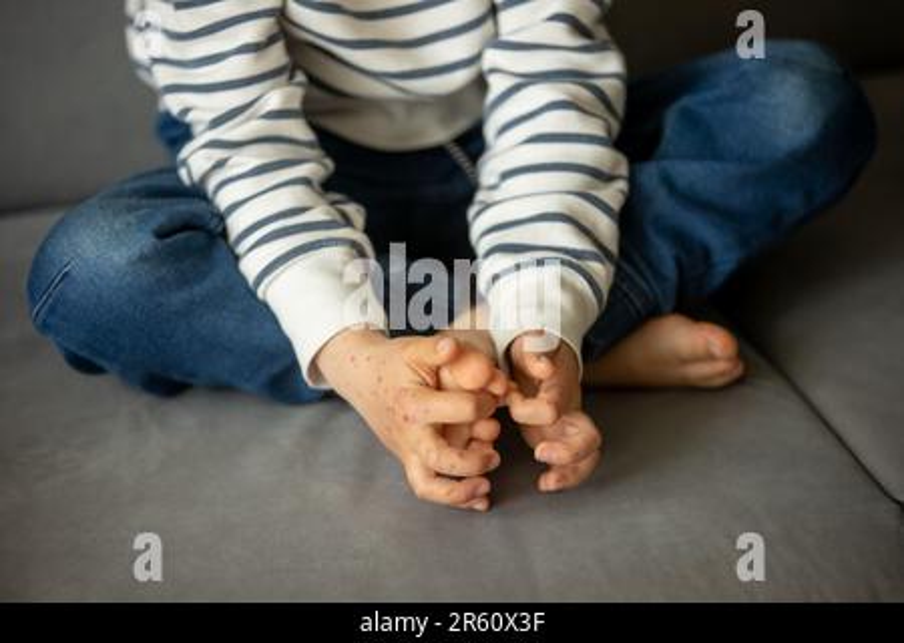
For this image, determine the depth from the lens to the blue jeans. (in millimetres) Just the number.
1098

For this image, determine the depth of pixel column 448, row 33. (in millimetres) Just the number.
1120

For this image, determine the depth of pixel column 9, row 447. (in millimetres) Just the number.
1038

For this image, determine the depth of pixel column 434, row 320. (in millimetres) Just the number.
1062

